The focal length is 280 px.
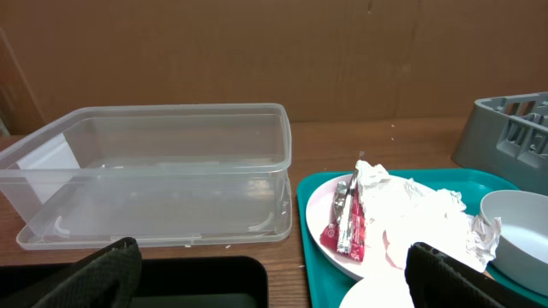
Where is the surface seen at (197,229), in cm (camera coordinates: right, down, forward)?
(-8.8, 8.5, 31.4)

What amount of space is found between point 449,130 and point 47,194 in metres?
0.667

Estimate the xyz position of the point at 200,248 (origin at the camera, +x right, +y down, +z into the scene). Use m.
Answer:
(-0.083, 0.105, 0.312)

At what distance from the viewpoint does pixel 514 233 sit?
1.022ft

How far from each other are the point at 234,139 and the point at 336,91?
0.870 feet

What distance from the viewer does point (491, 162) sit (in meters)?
0.408

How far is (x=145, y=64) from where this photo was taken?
1.779 feet

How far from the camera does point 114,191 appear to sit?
11.02 inches

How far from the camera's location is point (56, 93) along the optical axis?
56.6cm

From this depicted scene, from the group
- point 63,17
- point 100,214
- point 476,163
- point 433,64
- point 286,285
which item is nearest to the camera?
point 286,285

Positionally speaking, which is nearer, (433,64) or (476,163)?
(476,163)

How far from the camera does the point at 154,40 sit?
52.0cm

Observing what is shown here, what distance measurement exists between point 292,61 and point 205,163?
26.5cm

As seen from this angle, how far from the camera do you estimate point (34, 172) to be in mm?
267

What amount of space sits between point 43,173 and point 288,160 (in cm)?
23.7

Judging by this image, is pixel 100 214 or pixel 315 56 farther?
pixel 315 56

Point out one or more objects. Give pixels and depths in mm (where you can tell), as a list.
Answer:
- red-and-white wrapper (346, 224): 295 mm
- crumpled napkin (411, 205): 328 mm
- clear tub (154, 167)

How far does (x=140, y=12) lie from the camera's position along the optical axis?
495 mm
